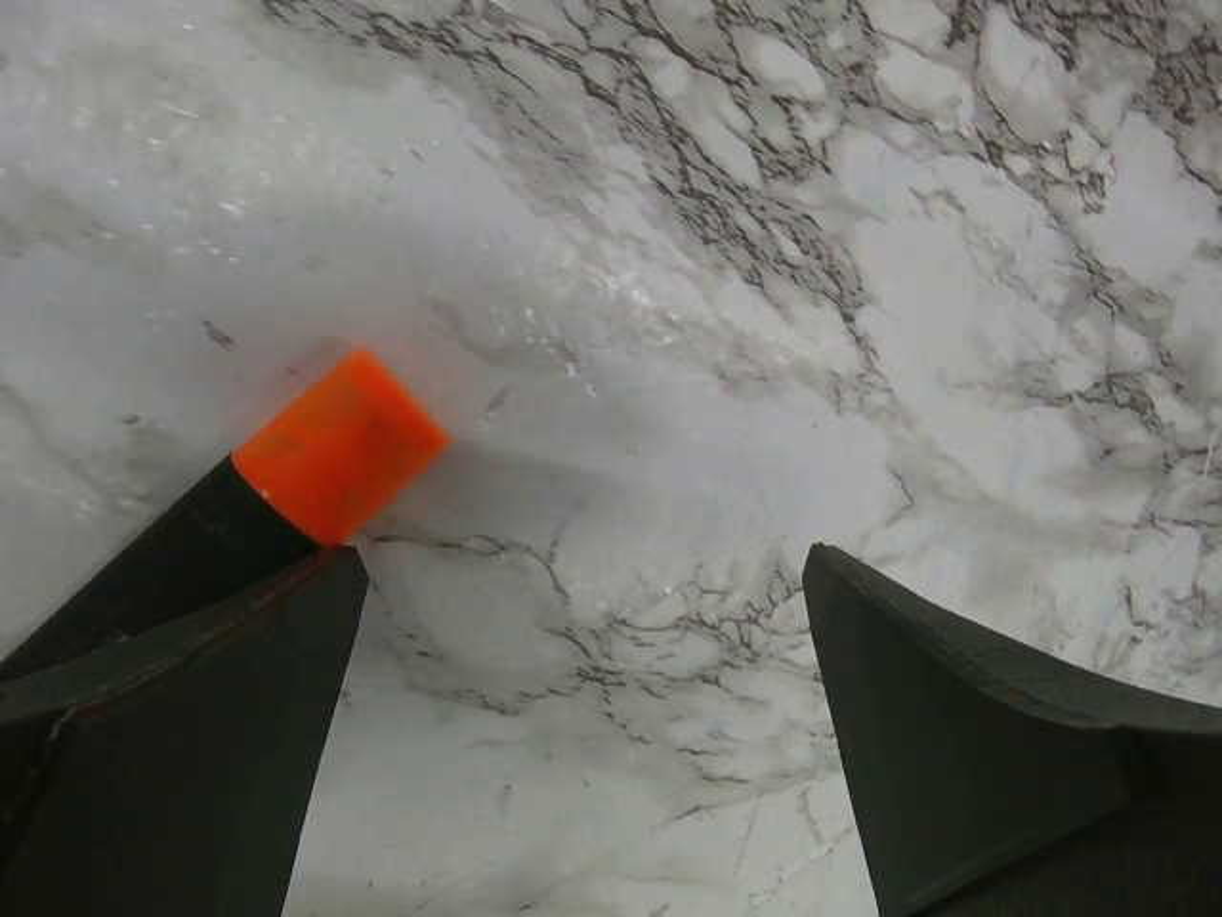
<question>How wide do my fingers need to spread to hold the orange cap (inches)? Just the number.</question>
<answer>1.3</answer>
